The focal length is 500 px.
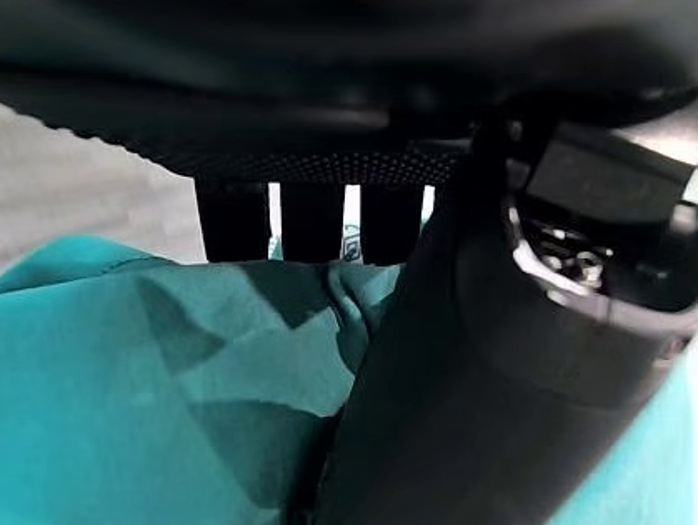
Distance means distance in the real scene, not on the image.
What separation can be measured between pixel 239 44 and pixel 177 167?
3.5cm

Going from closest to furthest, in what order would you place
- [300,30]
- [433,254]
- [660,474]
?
[300,30]
[433,254]
[660,474]

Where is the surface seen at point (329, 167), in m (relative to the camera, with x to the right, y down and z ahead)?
(-0.003, -0.015, 0.079)

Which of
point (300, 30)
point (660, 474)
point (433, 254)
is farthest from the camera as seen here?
point (660, 474)

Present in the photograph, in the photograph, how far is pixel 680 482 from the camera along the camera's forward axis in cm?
10.8

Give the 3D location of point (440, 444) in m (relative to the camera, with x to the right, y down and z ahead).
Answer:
(0.013, 0.027, 0.073)

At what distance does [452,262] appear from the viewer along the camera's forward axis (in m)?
0.066

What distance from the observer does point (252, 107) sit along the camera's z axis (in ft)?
0.192

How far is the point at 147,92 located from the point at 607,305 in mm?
58

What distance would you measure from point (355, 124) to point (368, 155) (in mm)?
10

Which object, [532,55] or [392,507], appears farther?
[392,507]

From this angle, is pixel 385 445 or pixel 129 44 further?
pixel 385 445

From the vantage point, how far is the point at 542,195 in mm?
64

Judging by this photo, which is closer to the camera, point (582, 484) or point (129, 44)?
point (129, 44)

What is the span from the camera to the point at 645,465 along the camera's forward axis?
10.2 cm

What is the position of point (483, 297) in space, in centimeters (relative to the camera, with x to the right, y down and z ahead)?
(1.7, 0.4, 6.3)

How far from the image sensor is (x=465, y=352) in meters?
0.066

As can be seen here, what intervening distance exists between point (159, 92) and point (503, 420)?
5.9 centimetres

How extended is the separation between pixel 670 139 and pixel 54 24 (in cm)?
6.6

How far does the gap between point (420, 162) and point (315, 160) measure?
1.5 cm

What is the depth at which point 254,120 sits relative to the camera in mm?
61

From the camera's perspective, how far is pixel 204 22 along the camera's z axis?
48 millimetres

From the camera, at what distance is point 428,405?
2.81 inches
